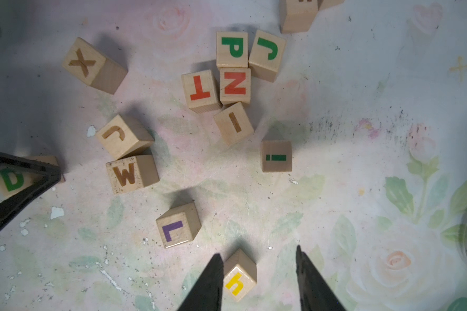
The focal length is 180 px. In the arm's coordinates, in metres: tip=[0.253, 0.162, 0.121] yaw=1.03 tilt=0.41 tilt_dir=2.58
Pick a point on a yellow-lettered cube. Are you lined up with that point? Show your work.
Yellow-lettered cube: at (240, 277)
Going straight down, the gripper lands at: (254, 199)
Error right in the picture ~ -0.014 m
Error up in the picture ~ -0.068 m
Picture right, in the arm's axes = (cos(yaw), sin(yaw)) = (cos(1.03), sin(1.03)) = (0.515, 0.857)
Picture up, in the arm's axes = (-sin(yaw), cos(yaw)) = (-0.857, 0.515)
Move = error right * picture right + error up * picture up = -0.014 * (0.515, 0.857) + (-0.068) * (-0.857, 0.515) = (0.051, -0.047) m
Goal = tip + move = (0.253, 0.162) + (0.051, -0.047) = (0.304, 0.115) m
Length of the move = sqrt(0.051**2 + (-0.047)**2) = 0.069 m
Lined up (within 0.02 m)? 0.069 >= 0.02, so no
